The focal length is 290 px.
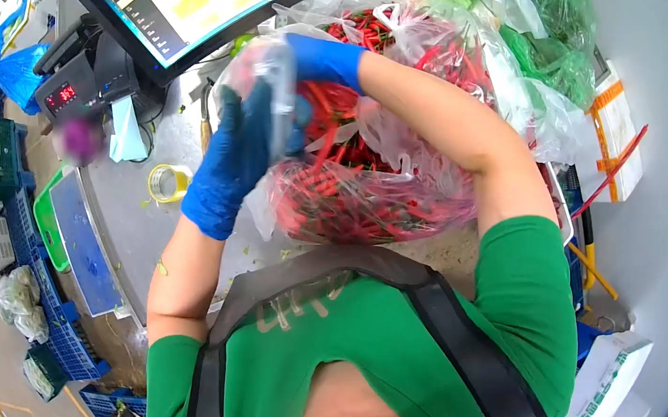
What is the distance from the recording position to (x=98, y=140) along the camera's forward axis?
0.60 m

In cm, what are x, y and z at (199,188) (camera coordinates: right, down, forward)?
(-13.6, -1.8, 27.2)

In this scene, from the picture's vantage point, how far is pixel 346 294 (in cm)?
27.7

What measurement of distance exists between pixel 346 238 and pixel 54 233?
175.8 centimetres

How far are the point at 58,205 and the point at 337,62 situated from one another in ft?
4.17

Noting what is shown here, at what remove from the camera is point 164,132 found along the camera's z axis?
24.41 inches

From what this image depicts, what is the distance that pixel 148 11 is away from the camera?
371 mm

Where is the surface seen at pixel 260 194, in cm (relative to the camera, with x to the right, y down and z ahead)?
(-14.9, -2.7, 57.6)

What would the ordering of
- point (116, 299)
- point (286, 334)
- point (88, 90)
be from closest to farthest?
1. point (286, 334)
2. point (88, 90)
3. point (116, 299)

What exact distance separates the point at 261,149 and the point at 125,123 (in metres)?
0.52

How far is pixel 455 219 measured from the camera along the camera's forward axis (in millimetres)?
426

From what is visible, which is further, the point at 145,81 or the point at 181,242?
the point at 145,81

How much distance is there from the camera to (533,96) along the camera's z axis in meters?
0.60

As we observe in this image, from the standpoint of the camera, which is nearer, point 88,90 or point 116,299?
point 88,90

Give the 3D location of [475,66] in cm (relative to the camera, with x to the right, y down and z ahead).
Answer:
(26.6, -24.6, 43.6)

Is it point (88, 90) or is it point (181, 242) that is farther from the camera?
point (88, 90)

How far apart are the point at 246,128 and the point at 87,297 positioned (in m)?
1.19

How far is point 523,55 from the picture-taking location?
1.801ft

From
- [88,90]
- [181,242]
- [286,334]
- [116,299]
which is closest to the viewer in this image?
[286,334]

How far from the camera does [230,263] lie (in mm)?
634

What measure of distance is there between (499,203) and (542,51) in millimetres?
722

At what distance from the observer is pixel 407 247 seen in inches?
59.78

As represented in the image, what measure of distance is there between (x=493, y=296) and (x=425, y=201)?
0.639 feet
